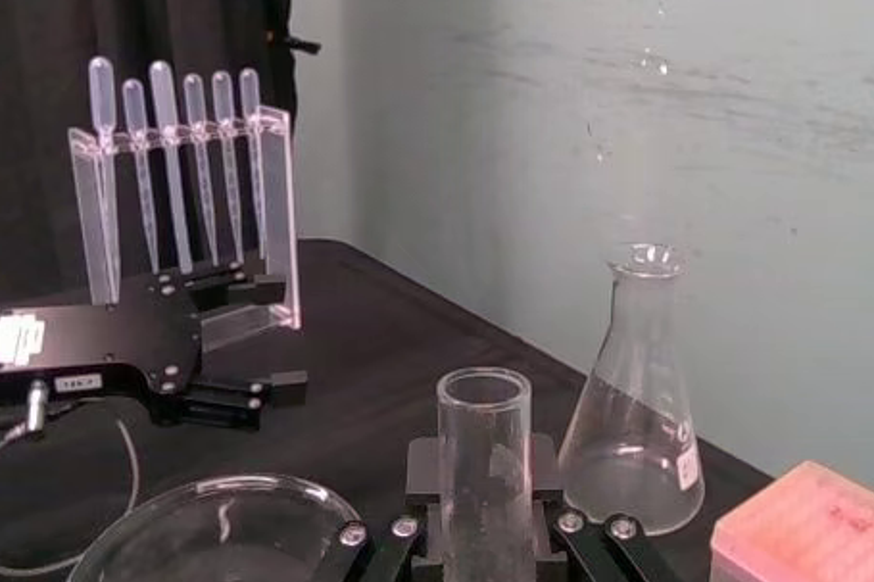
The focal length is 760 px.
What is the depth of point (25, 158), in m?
1.128
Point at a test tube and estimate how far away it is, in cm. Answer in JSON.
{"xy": [502, 571], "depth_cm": 14.3}
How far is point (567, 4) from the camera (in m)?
0.903
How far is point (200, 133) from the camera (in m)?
0.585
